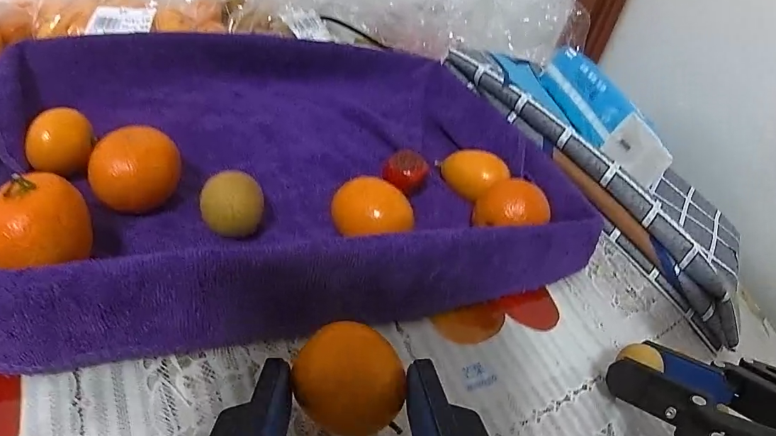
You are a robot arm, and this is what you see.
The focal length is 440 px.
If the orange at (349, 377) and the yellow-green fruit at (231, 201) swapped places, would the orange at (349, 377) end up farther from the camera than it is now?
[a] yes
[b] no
a

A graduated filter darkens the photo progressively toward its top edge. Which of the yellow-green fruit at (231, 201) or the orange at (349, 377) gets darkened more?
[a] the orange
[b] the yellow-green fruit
b

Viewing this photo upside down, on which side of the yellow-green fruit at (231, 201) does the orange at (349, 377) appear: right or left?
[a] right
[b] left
b

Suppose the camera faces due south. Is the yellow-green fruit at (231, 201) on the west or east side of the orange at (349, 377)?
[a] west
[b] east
b

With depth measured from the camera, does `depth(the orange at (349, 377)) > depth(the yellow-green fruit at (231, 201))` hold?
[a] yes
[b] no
b

